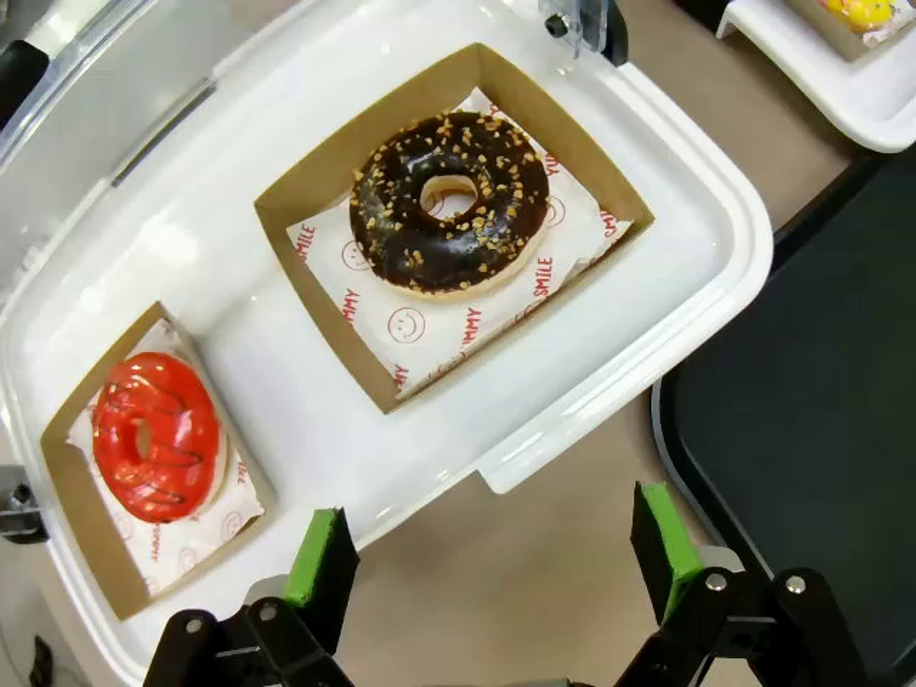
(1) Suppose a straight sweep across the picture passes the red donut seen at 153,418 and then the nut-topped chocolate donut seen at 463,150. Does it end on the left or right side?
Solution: Right.
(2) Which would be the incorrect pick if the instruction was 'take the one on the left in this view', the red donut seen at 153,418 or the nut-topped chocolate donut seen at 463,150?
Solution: The nut-topped chocolate donut.
